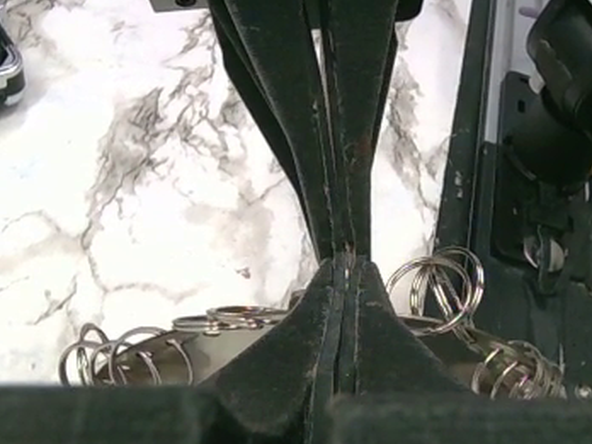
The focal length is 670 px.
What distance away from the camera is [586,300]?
424 mm

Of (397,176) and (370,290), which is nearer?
(370,290)

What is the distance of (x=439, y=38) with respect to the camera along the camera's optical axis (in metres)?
0.568

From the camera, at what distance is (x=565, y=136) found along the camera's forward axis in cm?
43.3

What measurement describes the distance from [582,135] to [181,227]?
26.5 cm

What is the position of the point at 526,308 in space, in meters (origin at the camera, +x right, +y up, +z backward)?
(0.147, -0.056, -0.413)

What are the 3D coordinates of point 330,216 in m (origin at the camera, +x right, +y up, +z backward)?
(0.008, 0.001, -0.158)

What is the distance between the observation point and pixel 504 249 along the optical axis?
43.2 cm

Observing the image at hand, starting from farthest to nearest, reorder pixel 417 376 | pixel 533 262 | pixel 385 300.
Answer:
pixel 533 262 > pixel 385 300 > pixel 417 376

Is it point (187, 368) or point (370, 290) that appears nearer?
point (370, 290)

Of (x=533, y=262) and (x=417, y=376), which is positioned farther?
(x=533, y=262)

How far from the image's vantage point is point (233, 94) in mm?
474

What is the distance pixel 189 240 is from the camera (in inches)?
15.64

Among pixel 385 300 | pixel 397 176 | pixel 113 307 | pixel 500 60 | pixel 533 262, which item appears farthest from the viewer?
pixel 500 60

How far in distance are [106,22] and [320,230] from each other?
0.389 metres

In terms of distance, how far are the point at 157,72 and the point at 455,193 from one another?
224mm

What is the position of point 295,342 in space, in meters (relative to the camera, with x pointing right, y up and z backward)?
(0.000, -0.017, -0.098)

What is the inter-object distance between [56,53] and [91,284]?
0.594 ft

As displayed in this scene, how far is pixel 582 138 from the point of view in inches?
16.82

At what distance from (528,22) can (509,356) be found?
366 millimetres

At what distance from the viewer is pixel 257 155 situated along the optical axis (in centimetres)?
44.5

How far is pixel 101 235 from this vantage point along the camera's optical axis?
0.389 m

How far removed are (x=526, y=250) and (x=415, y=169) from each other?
9.6 cm
